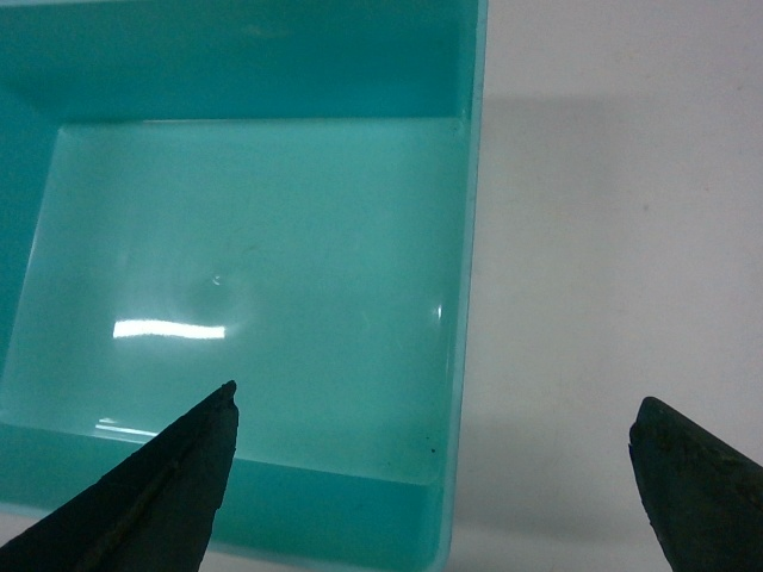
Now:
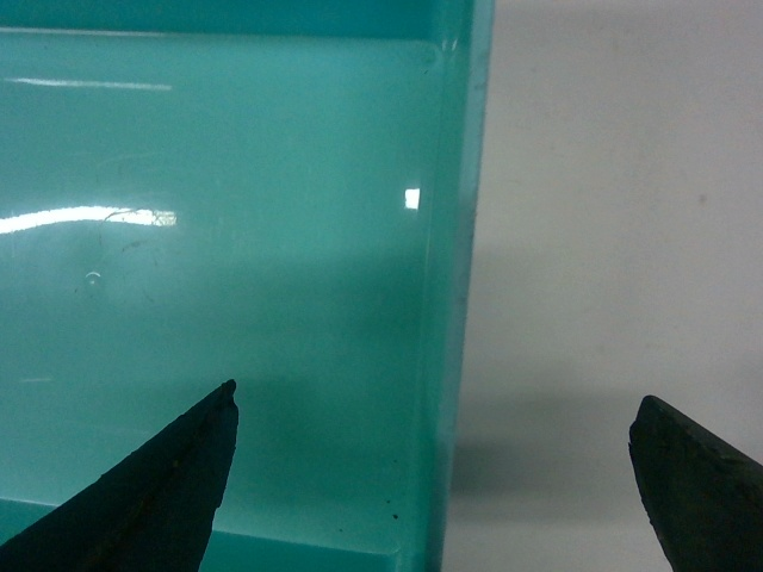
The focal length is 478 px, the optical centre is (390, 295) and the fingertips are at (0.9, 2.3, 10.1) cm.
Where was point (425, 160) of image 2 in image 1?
[449, 197]
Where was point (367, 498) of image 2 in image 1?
[411, 437]
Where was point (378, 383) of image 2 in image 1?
[418, 347]
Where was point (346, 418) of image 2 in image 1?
[395, 374]
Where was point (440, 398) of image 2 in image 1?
[454, 359]
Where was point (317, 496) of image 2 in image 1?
[371, 436]
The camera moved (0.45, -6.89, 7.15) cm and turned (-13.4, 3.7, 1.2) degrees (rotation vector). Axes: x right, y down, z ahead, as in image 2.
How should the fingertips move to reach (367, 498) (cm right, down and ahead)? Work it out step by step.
Same point in image 1: (411, 437)
Lens distortion: small
Without the rotation = (411, 437) rotated by (13.4, -3.7, -1.2) degrees = (381, 321)
Shift in y = 321 − 498 = -177 px
Pixels from centre = 321 − 295 = 26 px
Depth = (focal length × move down − pixels from centre × move ahead) ÷ shift = (478 × (-6.89) − 26 × 7.15) ÷ (-177) = (-3293.42 − 185.9) ÷ (-177) = -3479.32 ÷ (-177) = 19.7 cm
Right of the camera = (x − centre x) × depth ÷ focal length = (367 − 390) × 19.7 ÷ 478 = -0.9 cm
Down from the camera = (y − centre y) × depth ÷ focal length = (498 − 295) × 19.7 ÷ 478 = 8.4 cm
Offset = (right, down, depth) − fingertips = (-0.9, 8.4, 19.7) − (0.9, 2.3, 10.1) = (-1.8, 6.1, 9.6) cm
Between the fingers? no
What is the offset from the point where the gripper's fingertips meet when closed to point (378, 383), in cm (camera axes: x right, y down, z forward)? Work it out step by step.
Same point in image 1: (418, 347)
Lens distortion: small
Without the rotation = (418, 347) rotated by (13.4, -3.7, -1.2) degrees = (387, 234)
Shift in y = 234 − 383 = -149 px
Pixels from centre = 234 − 295 = -61 px
Depth = (focal length × move down − pixels from centre × move ahead) ÷ shift = (478 × (-6.89) − (-61) × 7.15) ÷ (-149) = (-3293.42 − (-436.15)) ÷ (-149) = -2857.27 ÷ (-149) = 19.2 cm
Right of the camera = (x − centre x) × depth ÷ focal length = (378 − 390) × 19.2 ÷ 478 = -0.5 cm
Down from the camera = (y − centre y) × depth ÷ focal length = (383 − 295) × 19.2 ÷ 478 = 3.5 cm
Offset = (right, down, depth) − fingertips = (-0.5, 3.5, 19.2) − (0.9, 2.3, 10.1) = (-1.4, 1.2, 9.1) cm
Between the fingers? no
